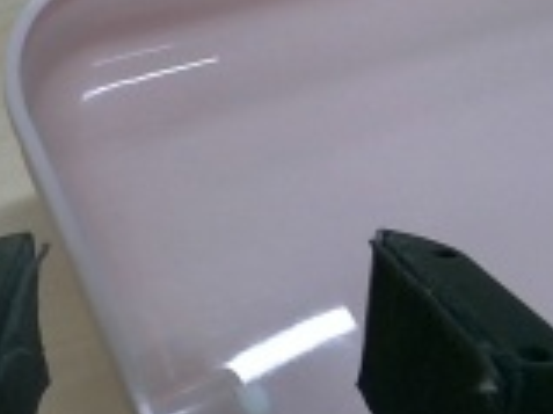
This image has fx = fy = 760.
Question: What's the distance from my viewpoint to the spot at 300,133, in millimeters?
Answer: Maybe 170 millimeters.

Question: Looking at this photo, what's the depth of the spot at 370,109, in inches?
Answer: Depth: 7.0 inches.

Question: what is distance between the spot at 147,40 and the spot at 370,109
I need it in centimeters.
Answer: About 5.3 centimeters apart.

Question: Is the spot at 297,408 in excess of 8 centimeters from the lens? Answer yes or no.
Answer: Yes

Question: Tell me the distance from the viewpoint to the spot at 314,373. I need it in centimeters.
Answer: 14.9 centimeters or so.

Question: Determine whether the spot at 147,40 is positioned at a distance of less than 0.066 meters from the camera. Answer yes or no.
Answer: No

